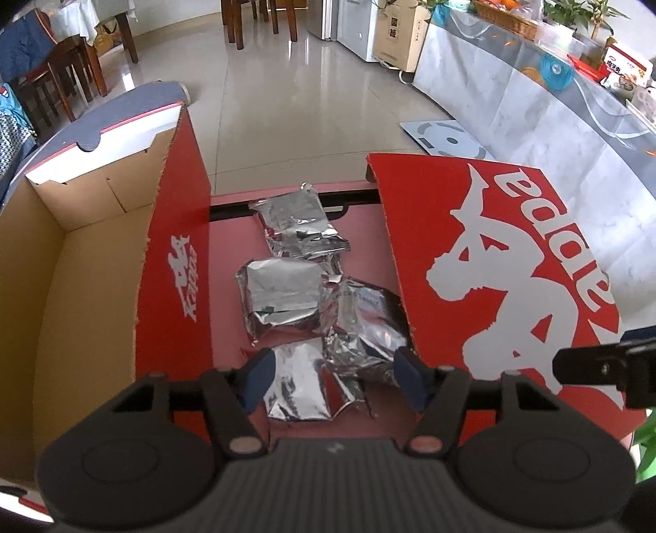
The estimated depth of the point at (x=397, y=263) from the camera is 9 in.
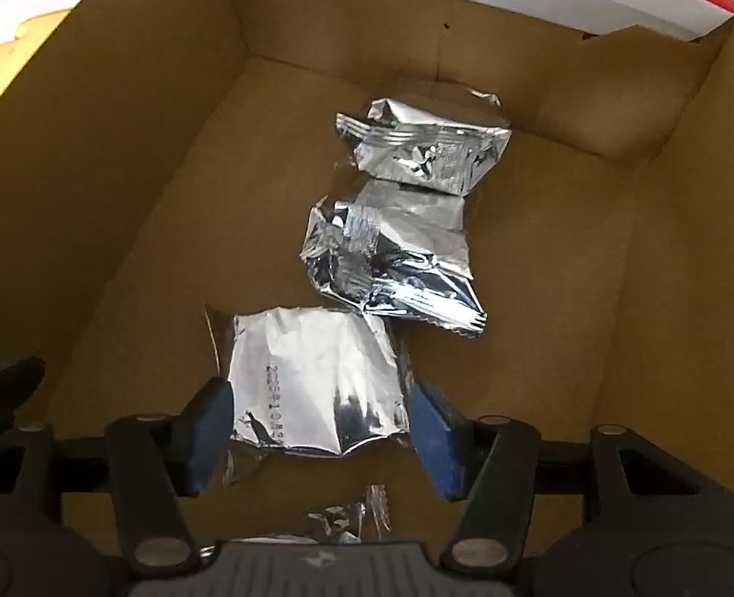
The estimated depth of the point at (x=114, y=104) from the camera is 8 in.
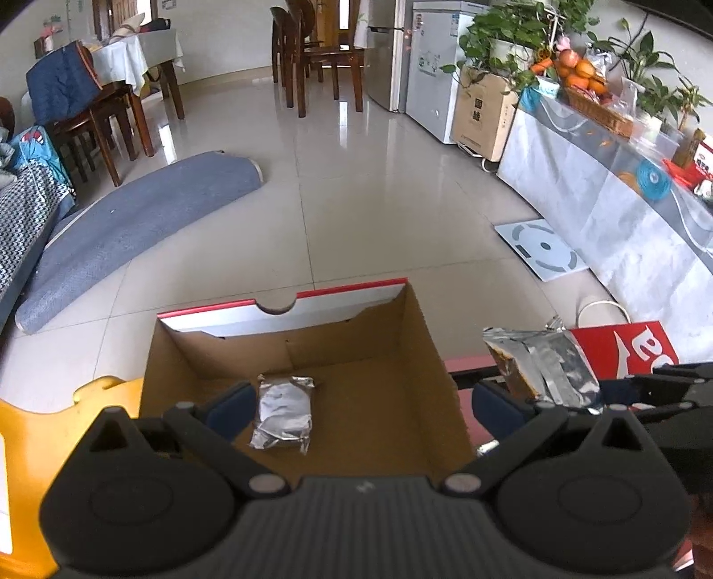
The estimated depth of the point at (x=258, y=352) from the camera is 13 in.
